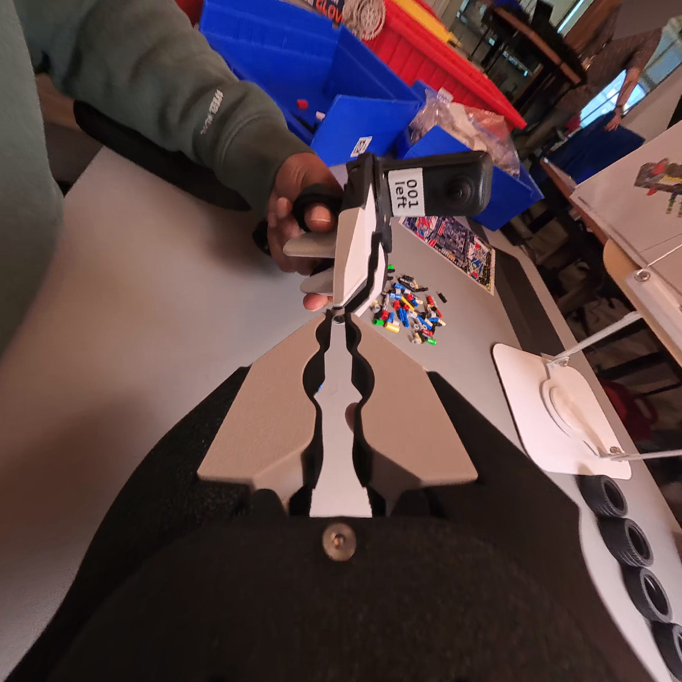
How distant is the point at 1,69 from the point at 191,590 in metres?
0.259

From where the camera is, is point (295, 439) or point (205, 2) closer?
point (295, 439)

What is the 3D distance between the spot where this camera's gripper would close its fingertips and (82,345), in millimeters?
170

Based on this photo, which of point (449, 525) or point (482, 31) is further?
point (482, 31)

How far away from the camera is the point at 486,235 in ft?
2.010

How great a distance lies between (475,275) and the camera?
49.6cm

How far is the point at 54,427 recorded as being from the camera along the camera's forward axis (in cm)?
15.9

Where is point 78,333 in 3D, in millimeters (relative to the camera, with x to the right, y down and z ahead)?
(-171, -5, 186)

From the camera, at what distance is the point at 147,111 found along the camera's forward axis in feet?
0.794

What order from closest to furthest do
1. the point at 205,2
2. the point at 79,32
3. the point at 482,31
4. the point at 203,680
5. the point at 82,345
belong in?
the point at 203,680 → the point at 82,345 → the point at 79,32 → the point at 205,2 → the point at 482,31

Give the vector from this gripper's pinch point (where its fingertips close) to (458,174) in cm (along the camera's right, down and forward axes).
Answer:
(9.0, -11.3, 6.7)

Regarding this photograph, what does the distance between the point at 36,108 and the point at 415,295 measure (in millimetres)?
355

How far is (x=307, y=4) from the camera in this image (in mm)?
719

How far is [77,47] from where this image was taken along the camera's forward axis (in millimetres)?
224

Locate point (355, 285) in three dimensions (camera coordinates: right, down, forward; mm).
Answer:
(8, -31, 157)

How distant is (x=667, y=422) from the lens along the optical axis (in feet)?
5.268

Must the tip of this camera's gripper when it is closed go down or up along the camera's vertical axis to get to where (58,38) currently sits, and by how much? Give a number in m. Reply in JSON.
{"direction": "up", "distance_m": 0.218}

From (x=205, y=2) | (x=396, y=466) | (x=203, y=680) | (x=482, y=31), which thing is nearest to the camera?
(x=203, y=680)

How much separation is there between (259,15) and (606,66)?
368.4 cm

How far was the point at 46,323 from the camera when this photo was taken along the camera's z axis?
0.181 metres

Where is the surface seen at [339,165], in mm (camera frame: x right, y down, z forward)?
(-3, -284, 463)

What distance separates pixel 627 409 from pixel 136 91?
7.318 ft

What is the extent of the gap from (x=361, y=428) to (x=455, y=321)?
0.358m

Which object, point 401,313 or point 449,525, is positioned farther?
point 401,313

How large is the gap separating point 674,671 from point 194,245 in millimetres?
589

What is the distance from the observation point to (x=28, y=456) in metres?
0.149

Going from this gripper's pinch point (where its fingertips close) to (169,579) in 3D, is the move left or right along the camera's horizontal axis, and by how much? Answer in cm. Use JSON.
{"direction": "left", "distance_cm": 2.7}
